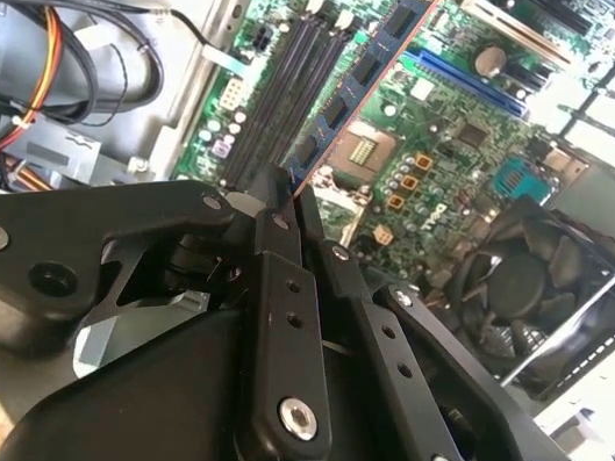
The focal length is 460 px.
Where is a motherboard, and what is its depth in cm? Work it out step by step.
Position in the image: (506, 55)
Endpoints: (245, 11), (569, 158)
Size in pixels = sqrt((569 - 245)**2 + (158 - 11)**2) = 356 px
True size ~ 24.7 cm
Depth = focal length * true size / size in pixels = 460 * 24.7 / 356 = 31.9 cm
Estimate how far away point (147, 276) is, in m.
0.104
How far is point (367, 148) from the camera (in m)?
0.342
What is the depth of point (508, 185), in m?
0.344
